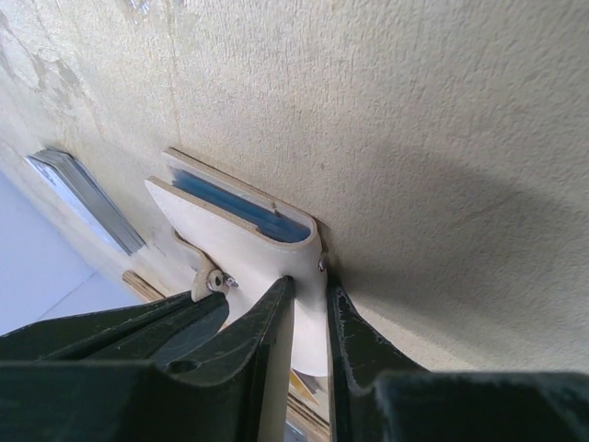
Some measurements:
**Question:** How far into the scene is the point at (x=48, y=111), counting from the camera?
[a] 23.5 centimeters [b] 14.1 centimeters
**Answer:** a

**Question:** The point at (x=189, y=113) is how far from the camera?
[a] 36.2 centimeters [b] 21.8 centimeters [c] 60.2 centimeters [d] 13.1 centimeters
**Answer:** d

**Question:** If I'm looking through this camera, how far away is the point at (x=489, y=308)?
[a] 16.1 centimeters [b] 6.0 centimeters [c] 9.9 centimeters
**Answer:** c

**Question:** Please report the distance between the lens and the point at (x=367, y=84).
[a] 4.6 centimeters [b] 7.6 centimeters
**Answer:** b

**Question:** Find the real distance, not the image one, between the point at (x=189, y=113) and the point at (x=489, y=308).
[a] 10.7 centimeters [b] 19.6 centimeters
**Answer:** a

